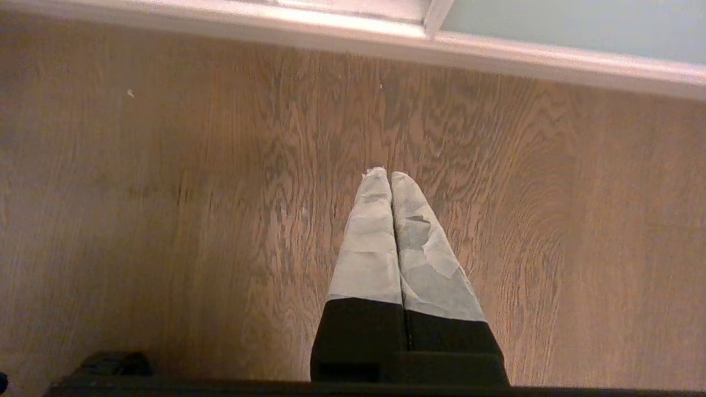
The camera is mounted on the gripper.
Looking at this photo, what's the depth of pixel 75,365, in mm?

566

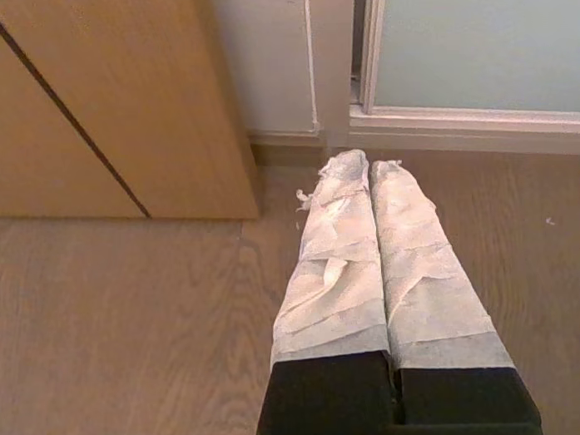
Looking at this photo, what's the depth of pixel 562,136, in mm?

745

